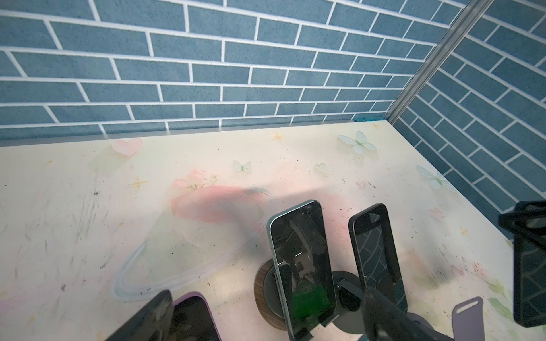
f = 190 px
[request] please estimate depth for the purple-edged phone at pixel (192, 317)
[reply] Depth: 0.150 metres.
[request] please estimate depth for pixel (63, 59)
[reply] Depth: 0.305 metres.
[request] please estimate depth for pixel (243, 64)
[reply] Depth: 0.403 metres.
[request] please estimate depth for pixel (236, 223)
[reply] Depth: 0.343 metres.
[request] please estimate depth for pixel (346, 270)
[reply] Depth: 0.333 metres.
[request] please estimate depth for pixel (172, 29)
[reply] Depth: 0.322 metres.
